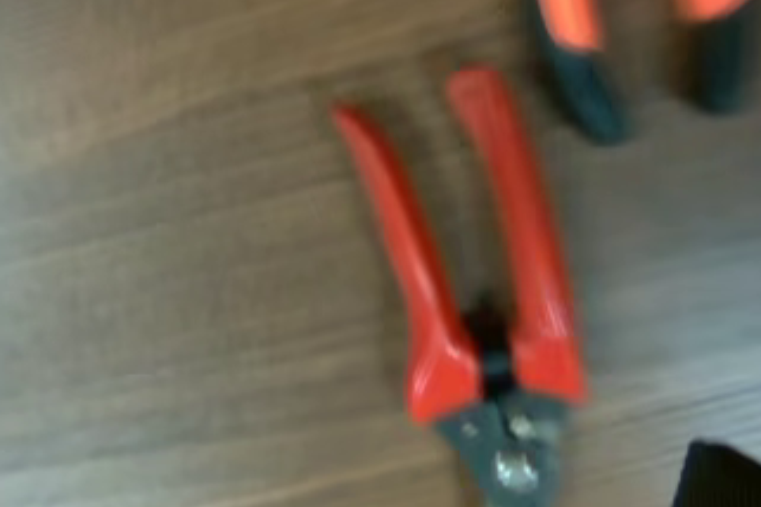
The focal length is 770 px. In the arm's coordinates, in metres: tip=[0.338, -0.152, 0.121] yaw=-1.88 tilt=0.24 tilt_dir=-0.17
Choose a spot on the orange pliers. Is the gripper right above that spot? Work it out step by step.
Orange pliers: at (494, 384)
Going straight down, the gripper lands at: (319, 227)
Offset right in the image ≈ 0.050 m
Offset up in the image ≈ -0.042 m
Image right, in the arm's axes = (cos(yaw), sin(yaw)) = (cos(-1.88), sin(-1.88)) = (-0.304, -0.953)
Image up, in the arm's axes = (-sin(yaw), cos(yaw)) = (0.953, -0.304)
Move = offset right × image right + offset up × image up = 0.050 × (-0.304, -0.953) + (-0.042) × (0.953, -0.304) = (-0.055, -0.035) m
New position = tip + move = (0.338, -0.152) + (-0.055, -0.035) = (0.283, -0.187) m
Distance to move = √((-0.055)² + (-0.035)²) = 0.065 m
Lined up (within 0.02 m)? 0.065 ≥ 0.02, so no
